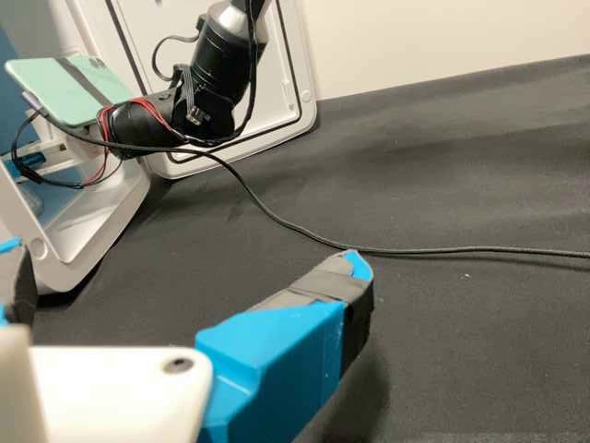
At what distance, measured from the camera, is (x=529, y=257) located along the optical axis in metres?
0.283

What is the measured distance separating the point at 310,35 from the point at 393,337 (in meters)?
0.582

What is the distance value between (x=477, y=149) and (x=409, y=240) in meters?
0.181

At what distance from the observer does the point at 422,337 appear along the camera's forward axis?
24.7 cm

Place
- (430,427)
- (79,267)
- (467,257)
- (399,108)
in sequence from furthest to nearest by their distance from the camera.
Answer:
(399,108) > (79,267) > (467,257) > (430,427)

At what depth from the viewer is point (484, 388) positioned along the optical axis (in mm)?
211

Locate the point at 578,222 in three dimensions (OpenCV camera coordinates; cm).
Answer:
(20.7, 0.0, 30.4)

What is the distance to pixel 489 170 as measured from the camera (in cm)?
40.2

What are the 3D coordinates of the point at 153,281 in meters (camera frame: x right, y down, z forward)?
(-0.126, 0.052, 0.373)

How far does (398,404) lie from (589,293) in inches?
5.31

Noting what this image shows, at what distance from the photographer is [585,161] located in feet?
1.227

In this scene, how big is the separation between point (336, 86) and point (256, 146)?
0.218 m

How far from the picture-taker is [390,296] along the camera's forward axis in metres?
0.283

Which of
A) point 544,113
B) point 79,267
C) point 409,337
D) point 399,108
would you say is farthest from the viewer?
point 399,108

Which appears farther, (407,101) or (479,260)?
(407,101)

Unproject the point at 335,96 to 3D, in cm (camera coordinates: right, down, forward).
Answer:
(7.5, -22.6, 73.9)

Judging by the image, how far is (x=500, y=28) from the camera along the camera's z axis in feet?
2.114

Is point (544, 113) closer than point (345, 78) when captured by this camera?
Yes

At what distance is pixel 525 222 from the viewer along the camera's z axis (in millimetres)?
319

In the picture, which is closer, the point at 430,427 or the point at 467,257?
the point at 430,427

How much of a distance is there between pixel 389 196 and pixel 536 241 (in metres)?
0.138

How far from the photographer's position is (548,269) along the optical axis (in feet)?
0.888

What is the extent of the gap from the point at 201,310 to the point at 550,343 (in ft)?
0.754
